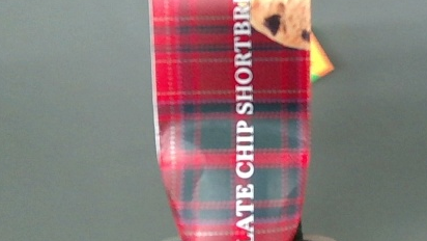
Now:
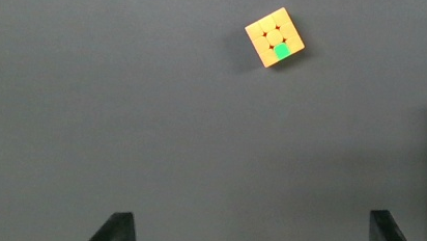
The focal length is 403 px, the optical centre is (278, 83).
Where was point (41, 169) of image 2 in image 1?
[77, 217]
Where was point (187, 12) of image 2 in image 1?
hidden
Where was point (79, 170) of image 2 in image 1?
[117, 214]
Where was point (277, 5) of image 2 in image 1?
hidden
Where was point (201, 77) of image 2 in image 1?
hidden
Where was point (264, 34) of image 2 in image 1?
hidden
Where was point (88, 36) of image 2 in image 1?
[105, 76]
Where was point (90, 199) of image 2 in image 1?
[133, 240]
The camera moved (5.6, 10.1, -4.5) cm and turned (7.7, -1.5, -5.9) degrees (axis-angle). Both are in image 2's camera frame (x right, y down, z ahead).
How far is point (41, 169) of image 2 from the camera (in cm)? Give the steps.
Same point in image 1: (77, 217)
Lens distortion: small
With the camera's turn undone = (77, 217) rotated by (-7.7, 1.5, 5.9) degrees = (64, 256)
Shift in y = 256 − 169 = 87 px
Pixels from centre = 256 − 83 = 173 px
Depth = (focal length × move down − pixels from centre × move ahead) / shift = (403 × 10.1 − 173 × (-4.5)) / 87 = (4070.3 − (-778.5)) / 87 = 4848.8 / 87 = 55.7 cm
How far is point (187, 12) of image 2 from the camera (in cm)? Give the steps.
Same point in image 1: hidden, so can't triangulate
Depth by eye ≈ 54.8 cm
